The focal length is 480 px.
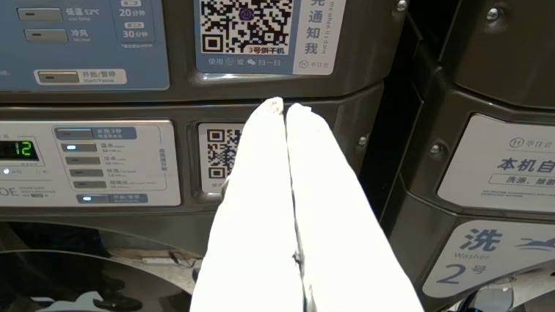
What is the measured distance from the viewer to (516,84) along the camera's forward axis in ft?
1.24

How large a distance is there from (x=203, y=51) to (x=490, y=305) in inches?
19.40

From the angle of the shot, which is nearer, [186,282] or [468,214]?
[468,214]

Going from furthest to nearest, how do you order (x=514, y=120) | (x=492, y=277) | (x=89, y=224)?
(x=492, y=277), (x=89, y=224), (x=514, y=120)

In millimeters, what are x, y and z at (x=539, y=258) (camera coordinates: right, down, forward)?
(279, 110, 536)

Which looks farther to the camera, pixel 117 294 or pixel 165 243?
pixel 117 294

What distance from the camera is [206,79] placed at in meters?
0.35

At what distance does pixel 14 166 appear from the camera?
39.3cm

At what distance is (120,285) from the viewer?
581 millimetres

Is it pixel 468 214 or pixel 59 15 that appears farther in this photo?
pixel 468 214

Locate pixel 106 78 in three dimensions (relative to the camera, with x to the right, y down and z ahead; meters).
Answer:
(-0.122, -0.056, 0.337)

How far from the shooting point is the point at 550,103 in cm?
38.7

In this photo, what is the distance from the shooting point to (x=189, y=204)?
0.45 metres

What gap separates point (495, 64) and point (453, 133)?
7.5 centimetres

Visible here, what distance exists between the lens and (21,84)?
0.34m

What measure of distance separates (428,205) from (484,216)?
0.05 meters

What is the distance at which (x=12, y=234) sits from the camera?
1.597 feet

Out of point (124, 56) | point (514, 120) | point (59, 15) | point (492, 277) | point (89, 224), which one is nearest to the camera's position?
point (59, 15)

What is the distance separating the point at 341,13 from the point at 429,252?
0.31m

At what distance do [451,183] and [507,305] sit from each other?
252mm

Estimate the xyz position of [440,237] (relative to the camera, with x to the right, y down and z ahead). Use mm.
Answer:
(168, 84, 516)

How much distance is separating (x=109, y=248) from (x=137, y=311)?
15.7 centimetres

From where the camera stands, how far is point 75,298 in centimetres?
59.8
